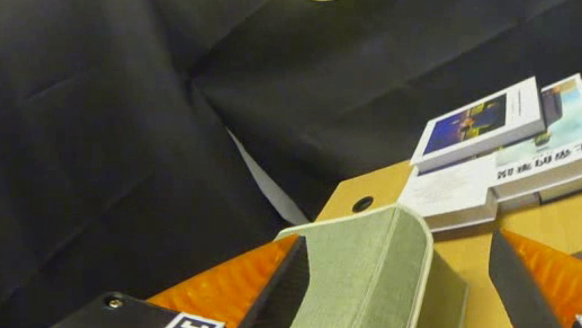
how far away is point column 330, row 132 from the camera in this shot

Around 103.5 cm.

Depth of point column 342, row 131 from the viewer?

101.1 cm.

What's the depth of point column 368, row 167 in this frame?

About 103.4 cm.

